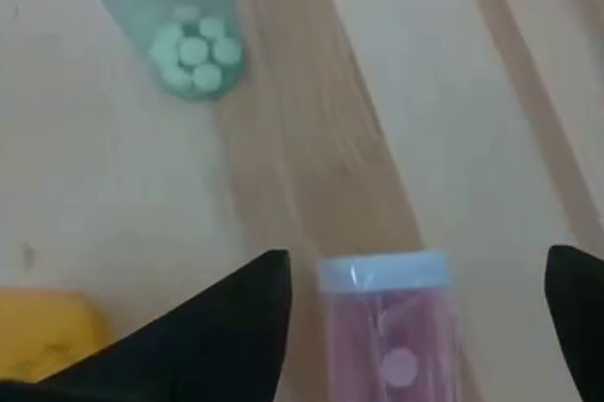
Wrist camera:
How far do the arm's fingertips sit from the pink bottle located at x=391, y=375?
A) 13 mm
B) 26 mm
Answer: B
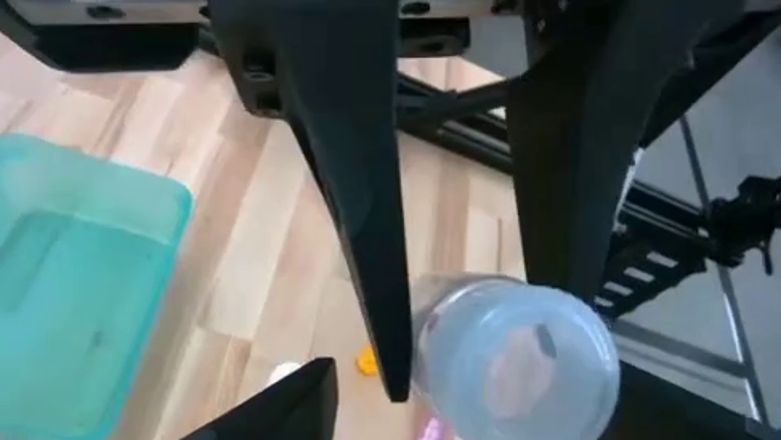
How far do the arm's fingertips sit from the cap end-on located at x=515, y=371?
Answer: 24 mm.
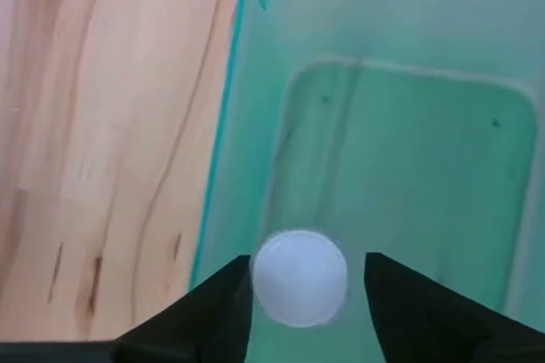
How far do the arm's fingertips sit from the green bin located at x=418, y=147?
A) 85 mm
B) 47 mm
Answer: A
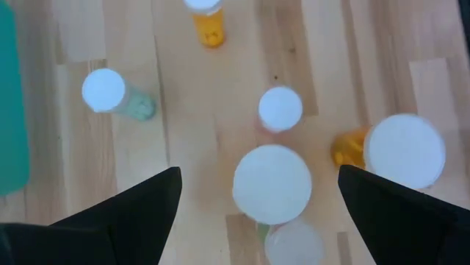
How far do the arm's fingertips sit from the narrower cap located at x=280, y=108?
A) 86 mm
B) 50 mm
C) 29 mm
Answer: B
